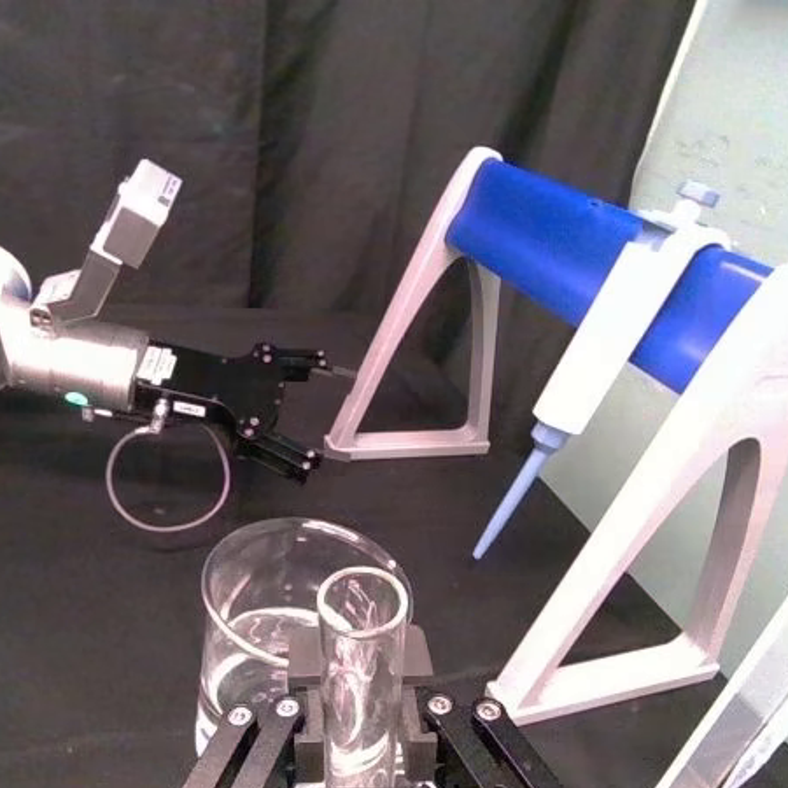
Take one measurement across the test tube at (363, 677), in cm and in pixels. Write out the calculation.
Physical size ~ 1.6 cm
Endpoints: (323, 677), (401, 677)
Size in pixels = 401 - 323 = 78 px
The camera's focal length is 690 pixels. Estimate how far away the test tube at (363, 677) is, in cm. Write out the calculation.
Distance = focal length * physical size / size in pixels = 690 * 1.6 / 78 = 14.2 cm
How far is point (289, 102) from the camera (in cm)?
82.0
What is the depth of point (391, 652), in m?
0.134
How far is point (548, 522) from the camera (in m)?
0.605
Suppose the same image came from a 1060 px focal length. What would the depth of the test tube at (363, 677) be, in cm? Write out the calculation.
Distance = focal length * physical size / size in pixels = 1060 * 1.6 / 78 = 21.7 cm
